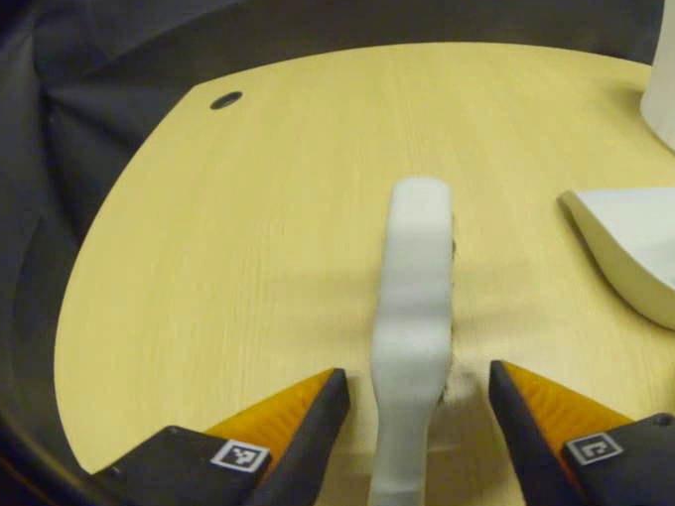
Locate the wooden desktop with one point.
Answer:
[255, 227]

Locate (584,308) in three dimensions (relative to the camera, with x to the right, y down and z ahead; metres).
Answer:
(0.163, 0.047, 0.165)

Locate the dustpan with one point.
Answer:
[670, 251]

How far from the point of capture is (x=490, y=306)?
18.9cm

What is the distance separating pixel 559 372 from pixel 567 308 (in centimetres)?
5.2

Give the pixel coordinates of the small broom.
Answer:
(413,287)

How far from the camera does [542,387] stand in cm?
10.1

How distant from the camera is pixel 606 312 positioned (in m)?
0.16

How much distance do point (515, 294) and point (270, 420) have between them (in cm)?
17.3

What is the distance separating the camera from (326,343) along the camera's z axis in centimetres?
20.4

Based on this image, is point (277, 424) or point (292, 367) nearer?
point (277, 424)

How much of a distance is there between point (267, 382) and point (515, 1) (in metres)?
0.61

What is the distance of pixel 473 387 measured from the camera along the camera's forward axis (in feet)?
0.54

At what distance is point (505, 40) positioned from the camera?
0.36 meters

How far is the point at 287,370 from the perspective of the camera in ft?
0.66

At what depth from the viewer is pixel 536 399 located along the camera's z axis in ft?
0.31

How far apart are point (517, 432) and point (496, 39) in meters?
0.58

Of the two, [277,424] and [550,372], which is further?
[550,372]

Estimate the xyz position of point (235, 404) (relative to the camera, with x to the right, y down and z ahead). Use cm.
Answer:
(-7.9, 12.1, 19.6)
